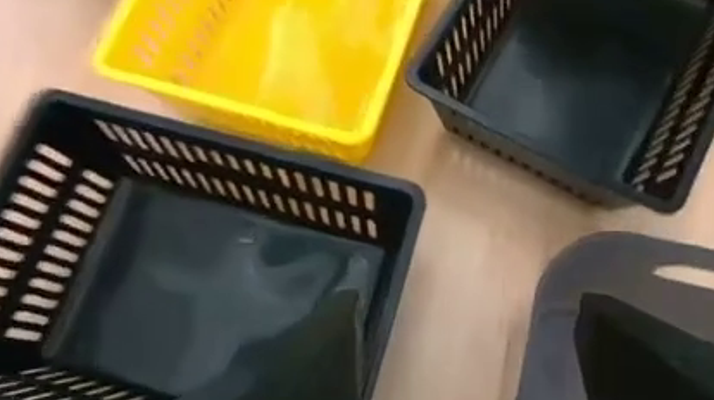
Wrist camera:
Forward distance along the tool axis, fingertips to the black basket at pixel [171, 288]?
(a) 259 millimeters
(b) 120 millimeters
(b) 120 millimeters
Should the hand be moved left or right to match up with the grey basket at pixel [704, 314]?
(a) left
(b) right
(b) right
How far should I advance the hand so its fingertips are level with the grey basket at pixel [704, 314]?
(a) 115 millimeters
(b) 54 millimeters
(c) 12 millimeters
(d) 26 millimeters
(a) 115 millimeters
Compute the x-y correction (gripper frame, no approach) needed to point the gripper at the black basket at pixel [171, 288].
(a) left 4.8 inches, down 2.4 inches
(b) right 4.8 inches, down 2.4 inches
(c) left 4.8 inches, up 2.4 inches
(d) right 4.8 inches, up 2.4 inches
(a) left 4.8 inches, down 2.4 inches
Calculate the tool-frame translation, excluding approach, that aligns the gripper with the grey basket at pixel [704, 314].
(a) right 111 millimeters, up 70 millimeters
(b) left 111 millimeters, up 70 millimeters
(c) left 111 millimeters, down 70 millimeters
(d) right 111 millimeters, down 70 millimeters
(d) right 111 millimeters, down 70 millimeters
